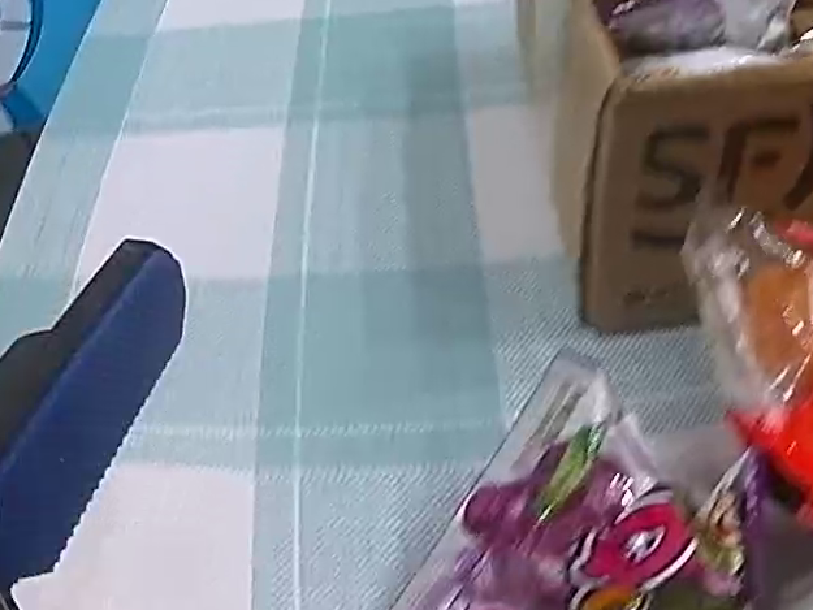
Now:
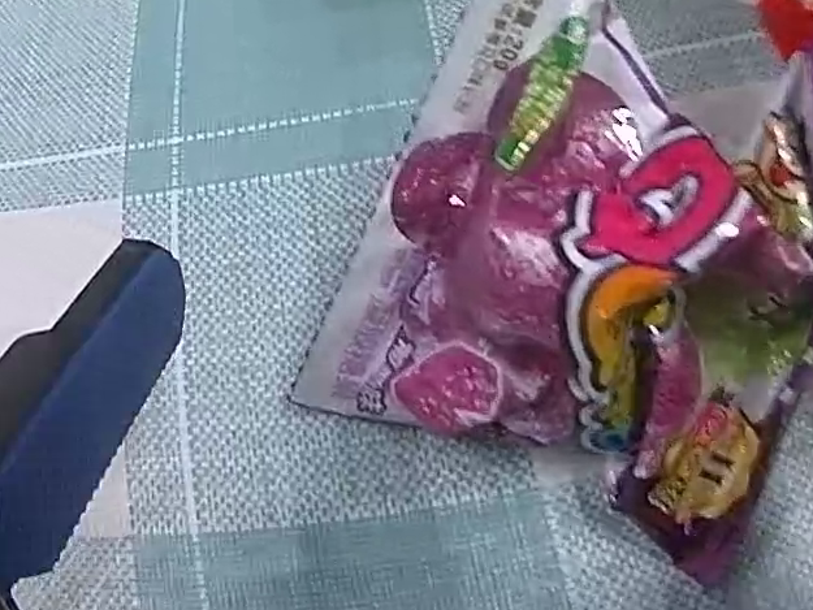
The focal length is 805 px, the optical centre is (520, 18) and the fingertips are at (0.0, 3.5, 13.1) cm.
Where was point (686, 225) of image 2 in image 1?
[653, 560]
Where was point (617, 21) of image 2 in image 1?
[627, 416]
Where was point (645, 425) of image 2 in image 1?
out of view
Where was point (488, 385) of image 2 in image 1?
out of view
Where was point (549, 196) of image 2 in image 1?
[568, 531]
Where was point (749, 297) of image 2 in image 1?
[694, 594]
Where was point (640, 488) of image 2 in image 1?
out of view
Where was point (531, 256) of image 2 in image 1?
[550, 575]
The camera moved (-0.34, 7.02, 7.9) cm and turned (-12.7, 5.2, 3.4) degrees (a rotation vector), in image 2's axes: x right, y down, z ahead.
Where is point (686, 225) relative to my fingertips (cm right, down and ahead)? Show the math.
Match in image 1: (653, 560)
Lens distortion: too large to triangulate
Depth ≈ 14.2 cm
Right of the camera ≈ 3.0 cm
Down from the camera ≈ 3.8 cm
Offset = (right, down, depth) − fingertips = (3.0, 3.8, 14.2) − (0.0, 3.5, 13.1) = (3.0, 0.3, 1.1) cm
Would the fingertips close on that exact spot? maybe
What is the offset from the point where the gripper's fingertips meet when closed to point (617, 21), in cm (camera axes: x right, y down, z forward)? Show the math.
Match in image 1: (627, 416)
Lens distortion: too large to triangulate
Depth ≈ 17.0 cm
Right of the camera = (x − centre x) × depth / focal length = (617 − 520) × 17.0 / 805 = 2.0 cm
Down from the camera = (y − centre y) × depth / focal length = (21 − 18) × 17.0 / 805 = 0.1 cm
Offset = (right, down, depth) − fingertips = (2.0, 0.1, 17.0) − (0.0, 3.5, 13.1) = (2.0, -3.4, 3.9) cm
Would the fingertips close on that exact spot? no
